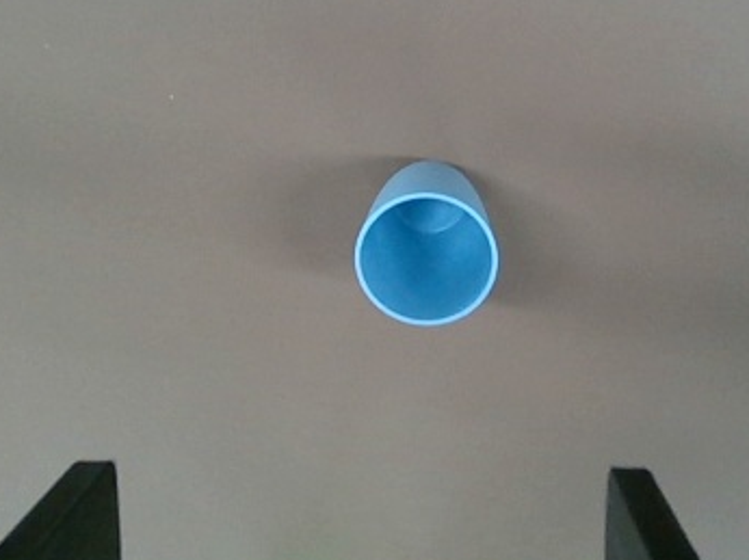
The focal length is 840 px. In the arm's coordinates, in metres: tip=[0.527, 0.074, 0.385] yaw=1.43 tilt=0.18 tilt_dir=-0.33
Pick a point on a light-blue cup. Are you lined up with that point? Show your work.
Light-blue cup: pixel (427, 243)
Where the gripper would land: (421, 98)
Gap right in the image ≈ 0.002 m
Gap up in the image ≈ -0.095 m
Image right, in the arm's axes = (cos(yaw), sin(yaw)) = (cos(1.43), sin(1.43)) = (0.140, 0.990)
Image up, in the arm's axes = (-sin(yaw), cos(yaw)) = (-0.990, 0.140)
Move = gap right × image right + gap up × image up = 0.002 × (0.140, 0.990) + (-0.095) × (-0.990, 0.140) = (0.094, -0.011) m
Target = tip + move = (0.527, 0.074) + (0.094, -0.011) = (0.621, 0.063) m
Length of the move = √(0.094² + (-0.011)²) = 0.095 m
Lined up (within 0.02 m)? 0.095 ≥ 0.02, so no
